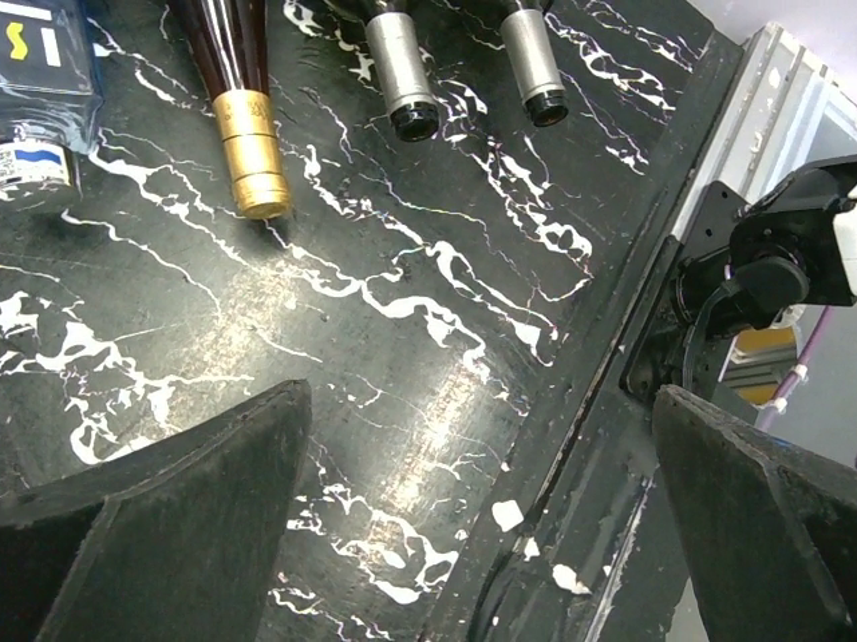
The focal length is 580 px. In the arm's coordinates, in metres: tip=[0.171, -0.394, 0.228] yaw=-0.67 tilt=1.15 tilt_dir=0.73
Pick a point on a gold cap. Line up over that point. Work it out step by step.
Gold cap: pixel (260, 187)
Spot straight below the gripper: (357, 435)
Error right in the picture: about -0.064 m
Error up in the picture: about 0.123 m
Picture right, in the arm's axes = (cos(yaw), sin(yaw)) = (cos(-0.67), sin(-0.67)) = (0.784, -0.621)
Picture up, in the arm's axes = (-sin(yaw), cos(yaw)) = (0.621, 0.784)
Move = error right * picture right + error up * picture up = -0.064 * (0.784, -0.621) + 0.123 * (0.621, 0.784) = (0.026, 0.136) m
Goal = tip + move = (0.171, -0.394) + (0.026, 0.136) = (0.197, -0.258) m
Length of the move = sqrt(0.026^2 + 0.136^2) = 0.138 m
Already lined up (within 0.02 m)? 0.138 >= 0.02, so no
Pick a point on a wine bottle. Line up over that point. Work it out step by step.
Wine bottle: pixel (237, 96)
Spot straight below the gripper: (357, 435)
Error right in the picture: about -0.079 m
Error up in the picture: about 0.169 m
Picture right, in the arm's axes = (cos(yaw), sin(yaw)) = (cos(-0.67), sin(-0.67)) = (0.784, -0.621)
Picture up, in the arm's axes = (-sin(yaw), cos(yaw)) = (0.621, 0.784)
Move = error right * picture right + error up * picture up = -0.079 * (0.784, -0.621) + 0.169 * (0.621, 0.784) = (0.043, 0.182) m
Goal = tip + move = (0.171, -0.394) + (0.043, 0.182) = (0.214, -0.212) m
Length of the move = sqrt(0.043^2 + 0.182^2) = 0.187 m
Already lined up (within 0.02 m)? 0.187 >= 0.02, so no
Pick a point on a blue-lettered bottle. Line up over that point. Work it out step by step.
Blue-lettered bottle: pixel (16, 86)
Spot straight below the gripper: (357, 435)
Error right in the picture: about -0.163 m
Error up in the picture: about 0.139 m
Picture right, in the arm's axes = (cos(yaw), sin(yaw)) = (cos(-0.67), sin(-0.67)) = (0.784, -0.621)
Picture up, in the arm's axes = (-sin(yaw), cos(yaw)) = (0.621, 0.784)
Move = error right * picture right + error up * picture up = -0.163 * (0.784, -0.621) + 0.139 * (0.621, 0.784) = (-0.041, 0.210) m
Goal = tip + move = (0.171, -0.394) + (-0.041, 0.210) = (0.130, -0.184) m
Length of the move = sqrt((-0.041)^2 + 0.210^2) = 0.214 m
Already lined up (within 0.02 m)? 0.214 >= 0.02, so no
